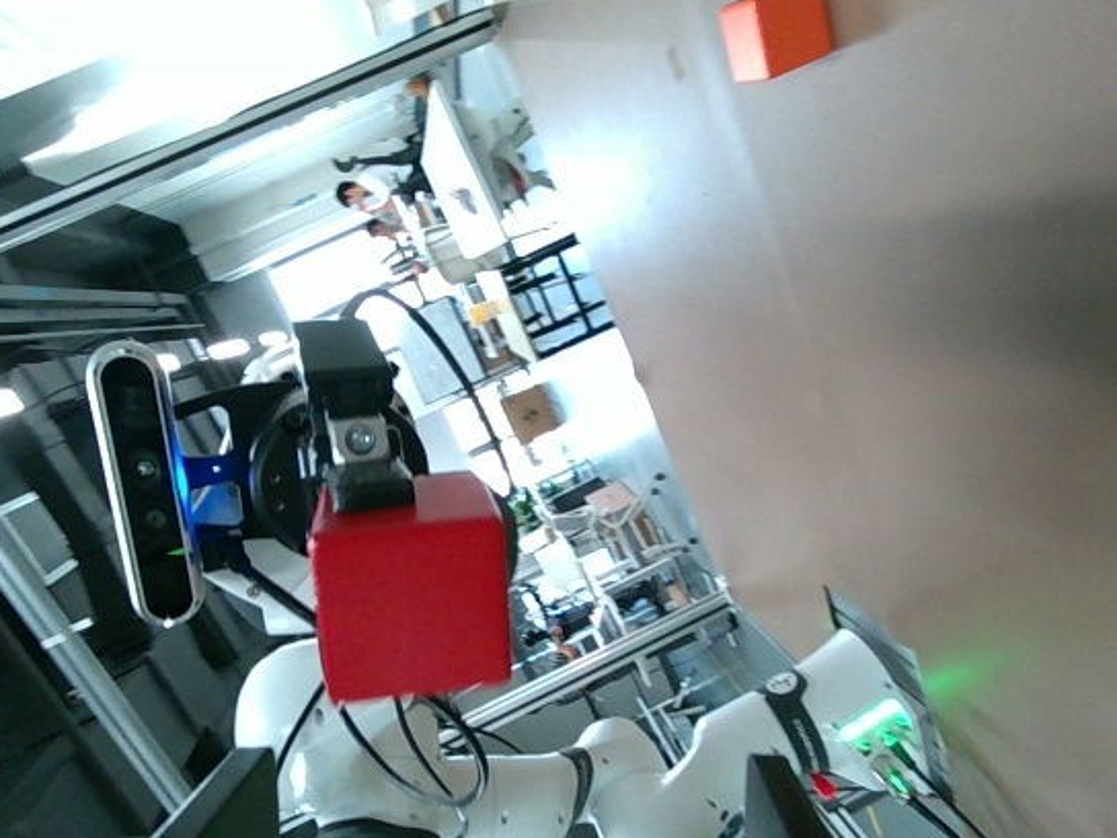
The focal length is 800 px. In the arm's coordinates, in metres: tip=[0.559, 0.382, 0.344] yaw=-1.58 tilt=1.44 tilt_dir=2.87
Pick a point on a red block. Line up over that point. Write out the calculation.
Red block: at (411, 582)
Spot straight below the gripper: right of the picture
Error right in the picture ≈ -0.050 m
Error up in the picture ≈ -0.034 m
Picture right, in the arm's axes = (cos(yaw), sin(yaw)) = (cos(-1.58), sin(-1.58)) = (-0.009, -1.000)
Picture up, in the arm's axes = (-sin(yaw), cos(yaw)) = (1.000, -0.009)
Move = error right × picture right + error up × picture up = -0.050 × (-0.009, -1.000) + (-0.034) × (1.000, -0.009) = (-0.034, 0.050) m
Goal = tip + move = (0.559, 0.382) + (-0.034, 0.050) = (0.525, 0.432) m
Distance to move = √((-0.034)² + 0.050²) = 0.060 m
Lined up to begin with (within 0.02 m)? 0.060 ≥ 0.02, so no
